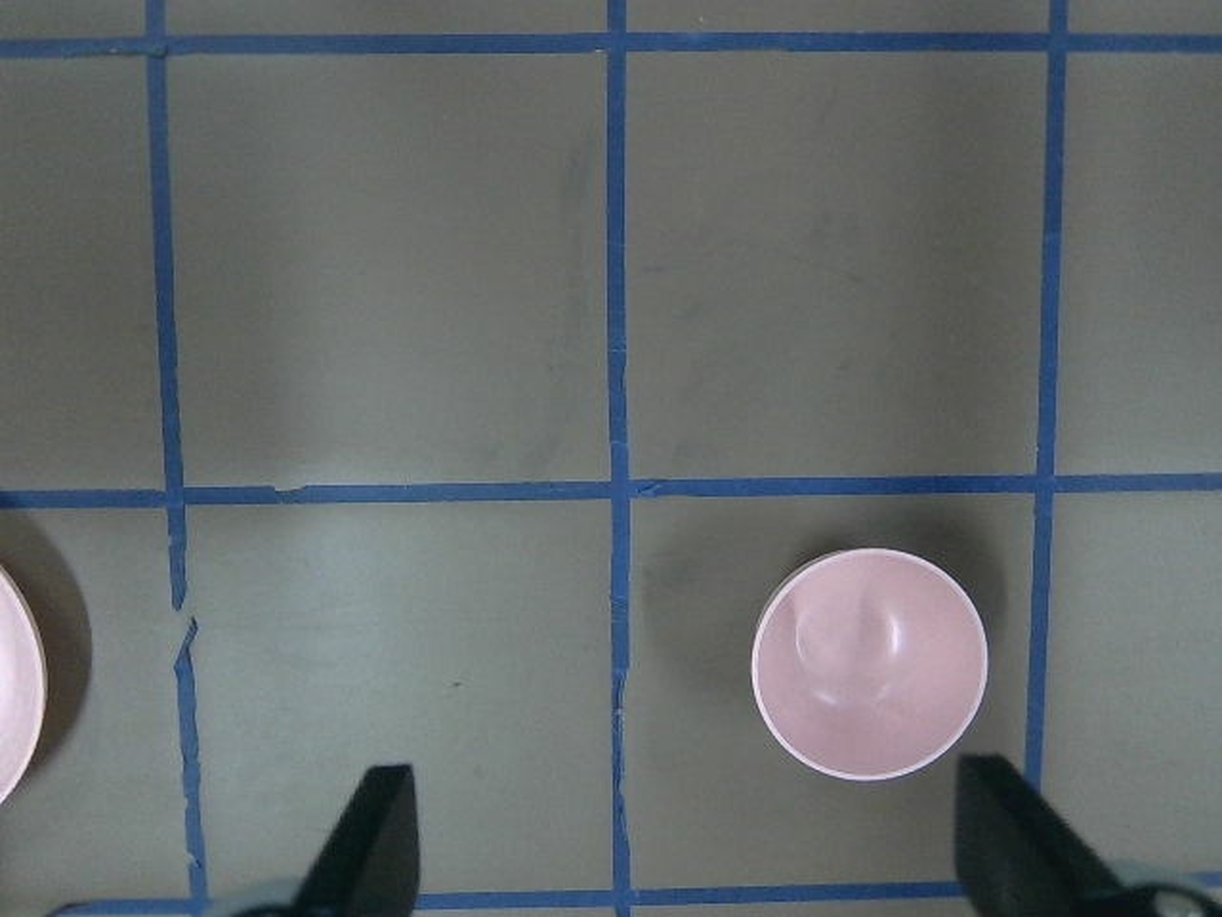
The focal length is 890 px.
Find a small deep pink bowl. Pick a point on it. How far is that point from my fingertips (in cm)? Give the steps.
Where the fingertips would meet: at (681, 781), depth ~ 16.0 cm
Small deep pink bowl: at (871, 650), depth ~ 49.5 cm
Forward = object depth - fingertip depth = 49.5 - 16.0 = 33.5 cm
Right of the fingertips ~ 13.2 cm
Down from the fingertips ~ 4.8 cm
Total distance = sqrt(forward**2 + right**2 + down**2) = sqrt(33.5**2 + 13.2**2 + 4.8**2) = 36.3 cm
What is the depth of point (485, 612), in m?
0.49
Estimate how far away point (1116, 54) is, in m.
0.47
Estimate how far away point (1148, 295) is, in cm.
48.2
